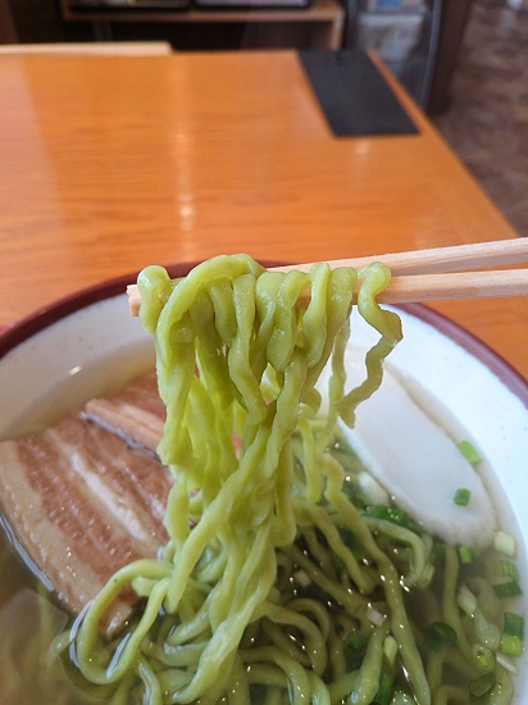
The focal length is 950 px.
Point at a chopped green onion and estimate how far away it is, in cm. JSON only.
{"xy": [513, 633], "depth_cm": 29.4}
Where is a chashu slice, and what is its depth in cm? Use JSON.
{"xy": [132, 413], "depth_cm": 34.8}
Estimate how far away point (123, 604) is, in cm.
30.4
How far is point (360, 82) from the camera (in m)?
0.516
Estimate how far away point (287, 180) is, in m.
0.451
